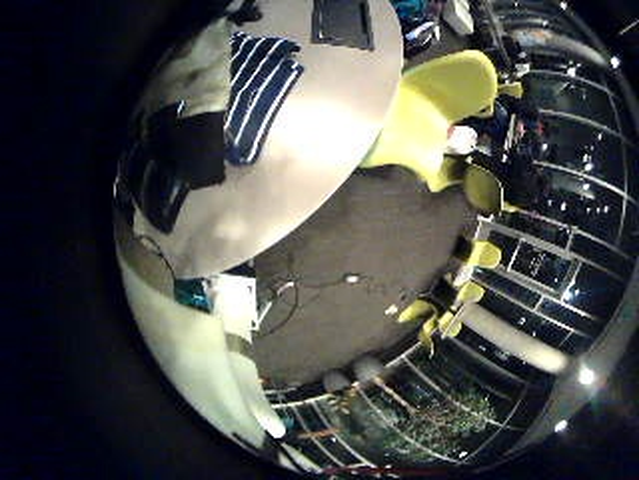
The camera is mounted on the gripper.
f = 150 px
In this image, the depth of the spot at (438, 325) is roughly 2.50 meters.
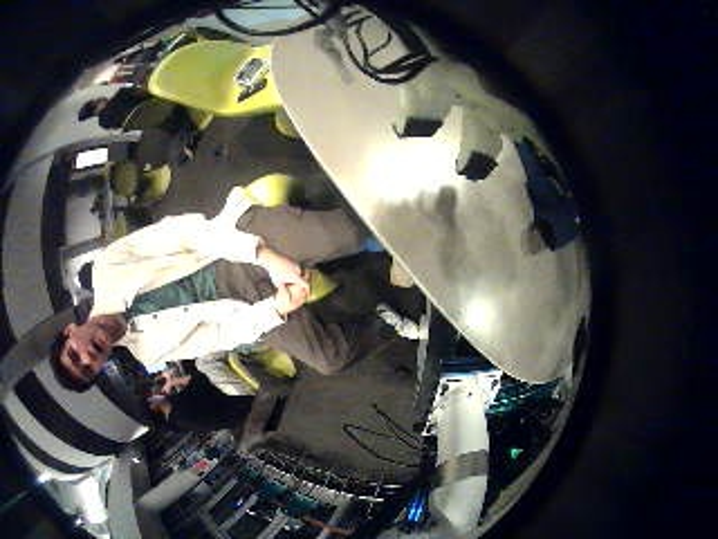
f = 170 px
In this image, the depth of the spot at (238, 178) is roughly 1.11 meters.
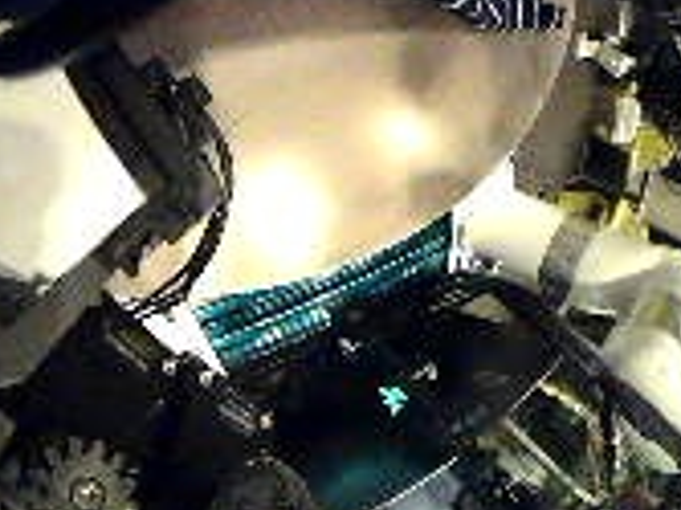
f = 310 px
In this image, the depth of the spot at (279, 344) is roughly 0.35 meters.
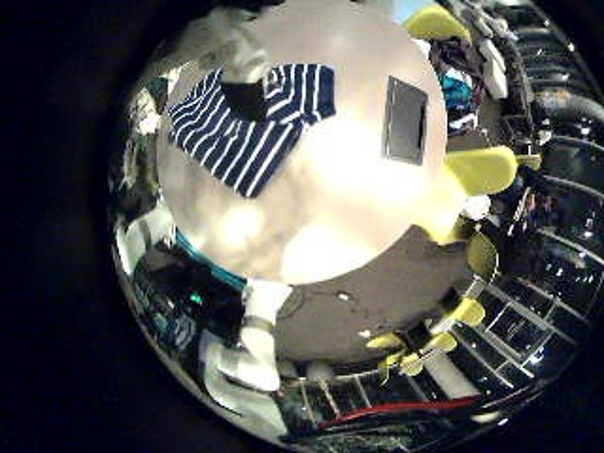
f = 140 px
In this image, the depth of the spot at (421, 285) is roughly 1.71 meters.
